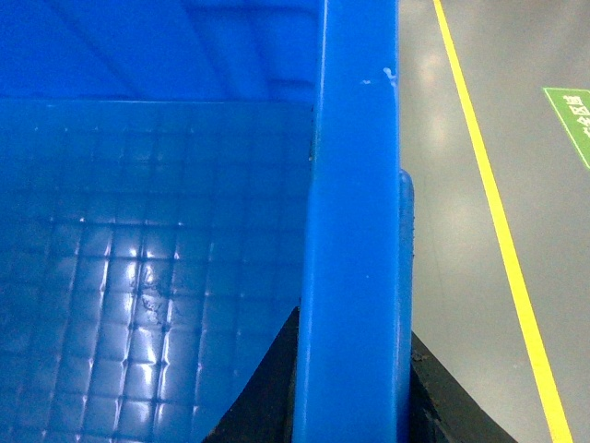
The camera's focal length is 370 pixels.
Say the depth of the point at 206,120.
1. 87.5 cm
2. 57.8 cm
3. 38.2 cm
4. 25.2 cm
4
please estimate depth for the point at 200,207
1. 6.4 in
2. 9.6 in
2
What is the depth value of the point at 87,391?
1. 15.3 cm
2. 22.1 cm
2
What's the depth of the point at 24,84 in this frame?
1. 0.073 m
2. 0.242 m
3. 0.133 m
2
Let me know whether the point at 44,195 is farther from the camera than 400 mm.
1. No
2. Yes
1
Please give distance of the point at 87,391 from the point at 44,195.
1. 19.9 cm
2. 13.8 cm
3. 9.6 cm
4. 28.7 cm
2
